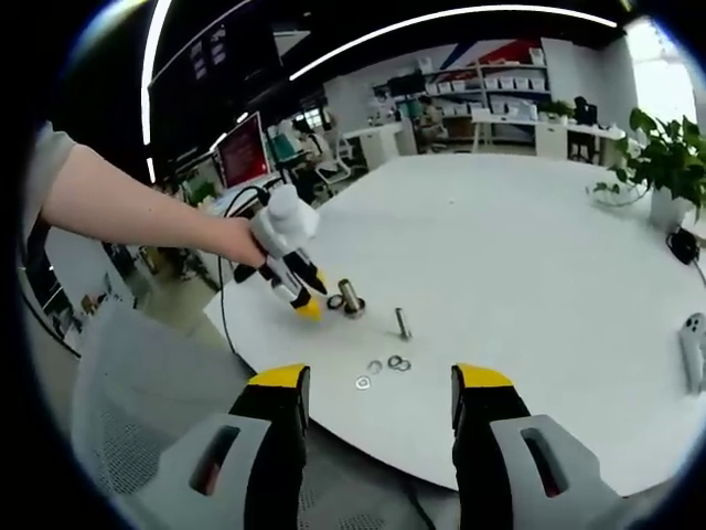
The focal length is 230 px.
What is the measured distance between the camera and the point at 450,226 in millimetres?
504

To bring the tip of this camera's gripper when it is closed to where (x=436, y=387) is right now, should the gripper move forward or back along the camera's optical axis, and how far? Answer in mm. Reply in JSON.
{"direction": "forward", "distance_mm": 113}

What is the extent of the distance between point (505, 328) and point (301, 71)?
5852mm

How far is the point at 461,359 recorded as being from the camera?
0.260 m

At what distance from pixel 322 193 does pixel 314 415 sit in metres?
2.685

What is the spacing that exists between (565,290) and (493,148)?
4576mm

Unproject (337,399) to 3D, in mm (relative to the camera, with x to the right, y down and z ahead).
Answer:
(-43, 171, 261)

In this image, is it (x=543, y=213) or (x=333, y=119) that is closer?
(x=543, y=213)

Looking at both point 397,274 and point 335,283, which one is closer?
point 397,274

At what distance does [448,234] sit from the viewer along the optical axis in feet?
1.575

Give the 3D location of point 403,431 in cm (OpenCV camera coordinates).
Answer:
(3.6, 18.3, 20.8)

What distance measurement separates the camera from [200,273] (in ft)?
8.743

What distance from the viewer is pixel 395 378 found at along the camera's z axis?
266 mm

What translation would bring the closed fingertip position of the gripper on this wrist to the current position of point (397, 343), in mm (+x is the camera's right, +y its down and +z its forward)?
(26, 53, 180)

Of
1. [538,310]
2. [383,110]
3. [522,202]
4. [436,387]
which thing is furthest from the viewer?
[383,110]

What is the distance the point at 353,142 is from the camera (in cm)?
359.5

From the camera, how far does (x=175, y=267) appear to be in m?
3.001

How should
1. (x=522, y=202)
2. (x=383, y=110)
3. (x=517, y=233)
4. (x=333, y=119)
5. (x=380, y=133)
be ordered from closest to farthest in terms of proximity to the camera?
(x=517, y=233)
(x=522, y=202)
(x=380, y=133)
(x=383, y=110)
(x=333, y=119)

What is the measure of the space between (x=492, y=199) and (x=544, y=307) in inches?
15.16

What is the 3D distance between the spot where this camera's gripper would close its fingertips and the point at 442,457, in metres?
0.162

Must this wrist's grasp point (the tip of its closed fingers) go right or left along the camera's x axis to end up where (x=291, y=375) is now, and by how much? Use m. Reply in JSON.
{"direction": "left", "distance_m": 0.045}

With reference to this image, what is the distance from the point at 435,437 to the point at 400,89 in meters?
4.232

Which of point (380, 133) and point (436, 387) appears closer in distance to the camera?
point (436, 387)

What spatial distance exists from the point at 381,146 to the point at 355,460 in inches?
143.18

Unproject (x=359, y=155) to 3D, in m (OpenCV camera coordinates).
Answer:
(-0.198, -1.878, 3.695)

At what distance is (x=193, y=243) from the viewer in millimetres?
231

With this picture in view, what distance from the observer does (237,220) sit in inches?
10.65
